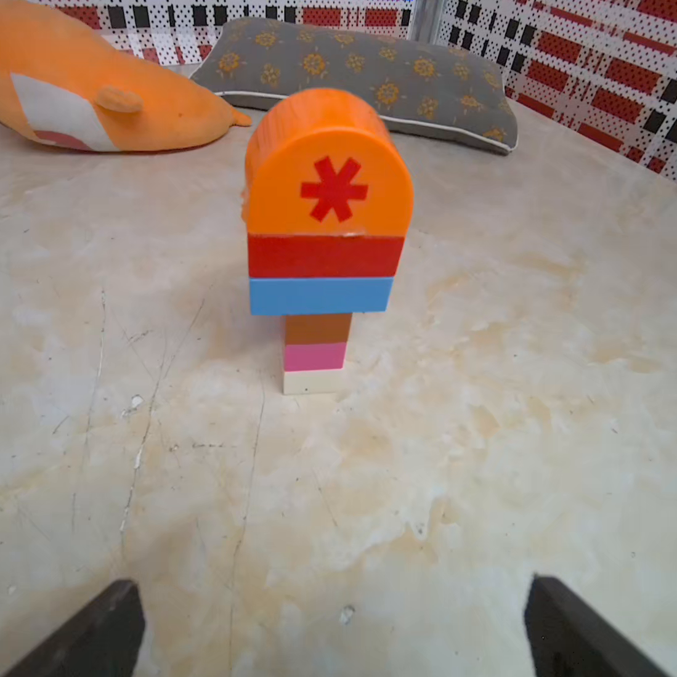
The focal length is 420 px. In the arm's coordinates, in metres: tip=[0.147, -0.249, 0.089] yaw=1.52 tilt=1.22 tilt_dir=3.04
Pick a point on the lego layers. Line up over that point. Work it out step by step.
Lego layers: at (326, 275)
Going straight down, the gripper lands at: (302, 666)
Gap right in the image ~ -0.003 m
Gap up in the image ~ 0.117 m
Image right, in the arm's axes = (cos(yaw), sin(yaw)) = (cos(1.52), sin(1.52)) = (0.051, 0.999)
Image up, in the arm's axes = (-sin(yaw), cos(yaw)) = (-0.999, 0.051)
Move = gap right * image right + gap up * image up = -0.003 * (0.051, 0.999) + 0.117 * (-0.999, 0.051) = (-0.117, 0.003) m
New position = tip + move = (0.147, -0.249) + (-0.117, 0.003) = (0.030, -0.246) m
Distance to move = sqrt((-0.117)**2 + 0.003**2) = 0.117 m
Lined up already (within 0.02 m)? 0.117 >= 0.02, so no
